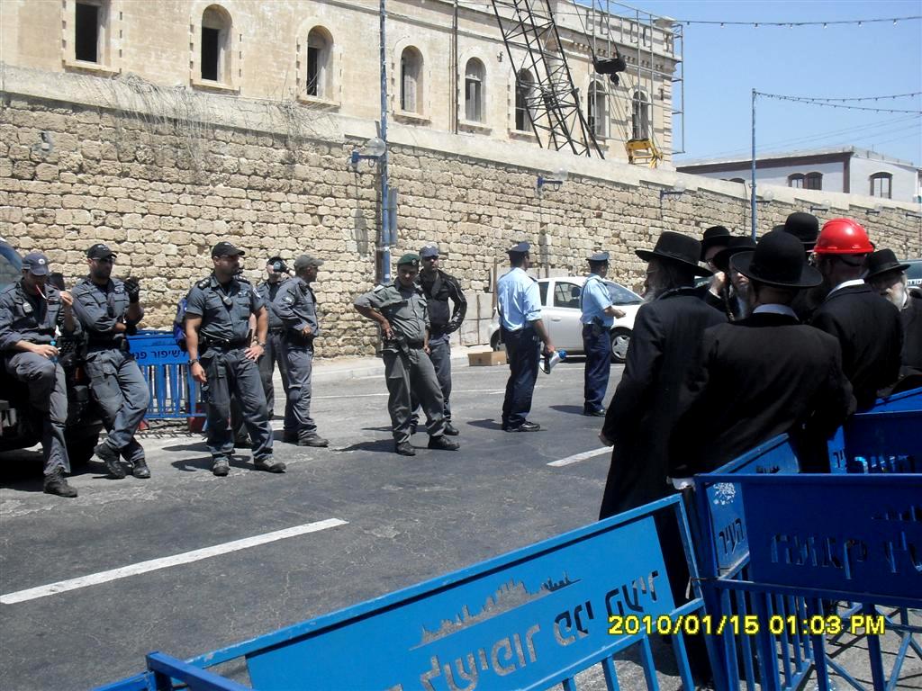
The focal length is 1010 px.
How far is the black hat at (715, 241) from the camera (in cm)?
730.0
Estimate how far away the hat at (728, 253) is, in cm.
515.0
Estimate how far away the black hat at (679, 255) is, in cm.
480.0
